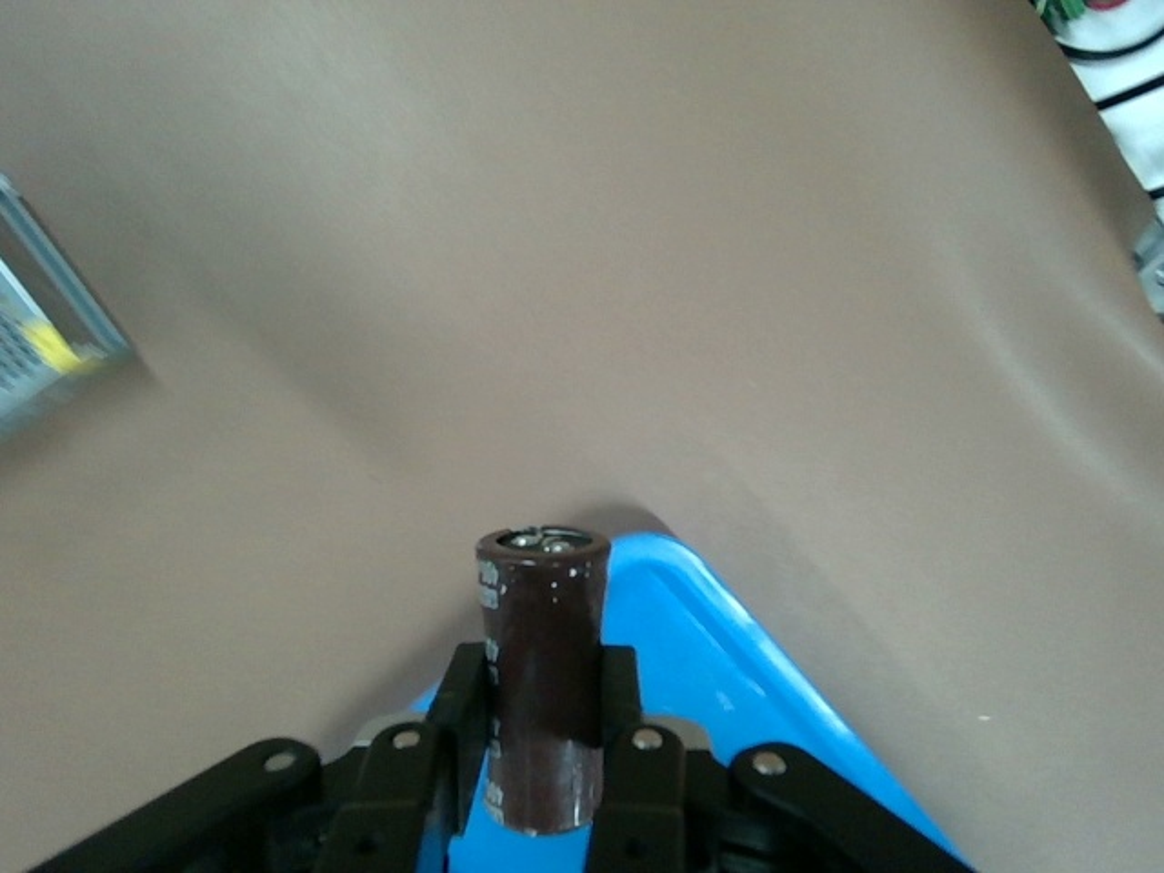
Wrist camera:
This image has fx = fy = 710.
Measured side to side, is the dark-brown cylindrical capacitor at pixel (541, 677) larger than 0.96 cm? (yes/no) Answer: Yes
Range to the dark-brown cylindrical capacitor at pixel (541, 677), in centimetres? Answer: 14.4 cm
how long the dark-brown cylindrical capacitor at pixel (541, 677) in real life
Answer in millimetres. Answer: 66 mm
